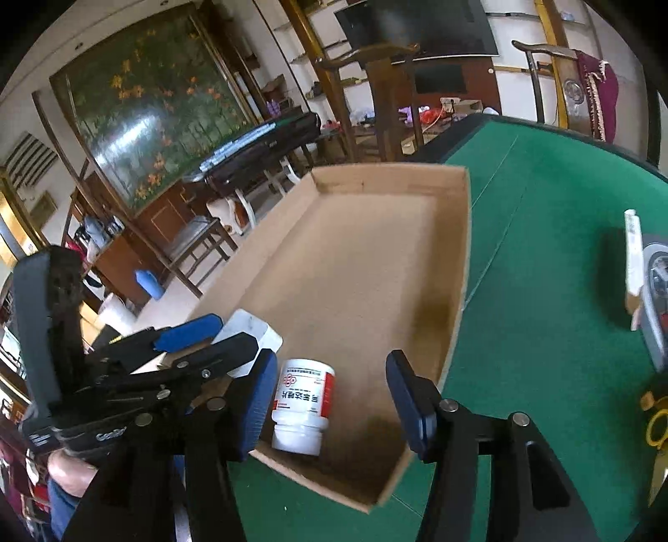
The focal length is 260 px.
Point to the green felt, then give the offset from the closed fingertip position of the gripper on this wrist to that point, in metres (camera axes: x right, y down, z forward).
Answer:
[543, 292], offset (0.164, -0.033, 0.019)

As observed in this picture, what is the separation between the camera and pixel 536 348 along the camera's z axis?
0.13 m

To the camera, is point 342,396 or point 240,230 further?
point 240,230

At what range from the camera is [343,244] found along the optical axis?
24.6cm

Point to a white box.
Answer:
(635, 254)

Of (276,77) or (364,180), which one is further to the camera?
(276,77)

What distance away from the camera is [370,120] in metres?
2.05

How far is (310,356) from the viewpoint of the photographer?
18.0 cm

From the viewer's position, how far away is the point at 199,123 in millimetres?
2126

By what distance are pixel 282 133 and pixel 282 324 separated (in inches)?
59.78

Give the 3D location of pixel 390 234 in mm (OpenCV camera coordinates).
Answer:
(57, -52, 235)

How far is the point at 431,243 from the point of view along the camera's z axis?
0.694ft

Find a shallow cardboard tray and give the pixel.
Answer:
[464, 250]

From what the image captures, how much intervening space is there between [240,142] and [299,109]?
175.6cm

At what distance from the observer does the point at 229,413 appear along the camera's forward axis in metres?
0.07

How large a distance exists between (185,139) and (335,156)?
164.8 centimetres

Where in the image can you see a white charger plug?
[251,329]

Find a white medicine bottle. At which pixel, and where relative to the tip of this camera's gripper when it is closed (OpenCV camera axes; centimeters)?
[303, 407], offset (-1.5, 2.7, -0.2)

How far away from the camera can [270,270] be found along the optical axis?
0.25 meters

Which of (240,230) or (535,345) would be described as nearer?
(535,345)

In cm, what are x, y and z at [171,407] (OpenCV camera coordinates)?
(-6.5, 4.9, 8.3)

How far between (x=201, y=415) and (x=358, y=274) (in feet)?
0.55
